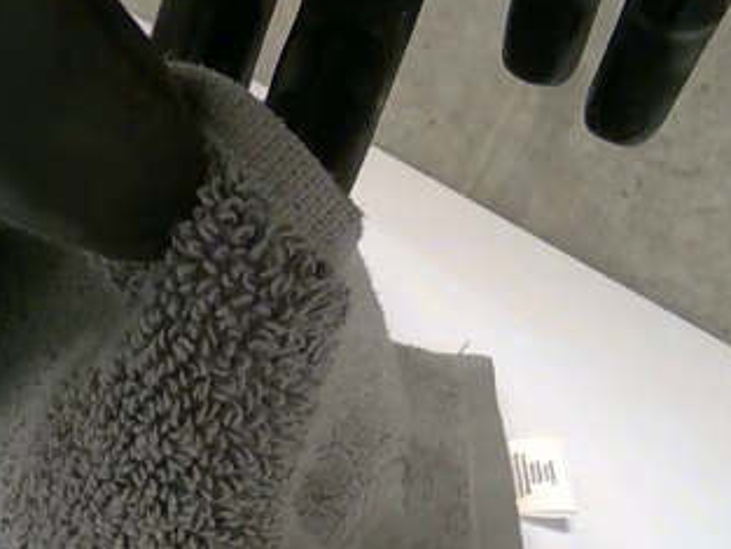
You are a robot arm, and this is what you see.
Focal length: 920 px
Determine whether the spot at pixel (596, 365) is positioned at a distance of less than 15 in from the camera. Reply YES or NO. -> NO.
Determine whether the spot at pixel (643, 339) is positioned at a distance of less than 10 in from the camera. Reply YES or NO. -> NO.
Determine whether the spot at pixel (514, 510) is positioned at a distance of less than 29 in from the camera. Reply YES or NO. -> YES.
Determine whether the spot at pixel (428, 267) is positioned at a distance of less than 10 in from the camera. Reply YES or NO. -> NO.
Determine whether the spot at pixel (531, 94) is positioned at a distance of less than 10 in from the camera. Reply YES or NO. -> NO.
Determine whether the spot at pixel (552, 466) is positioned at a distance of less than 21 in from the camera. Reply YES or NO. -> YES.
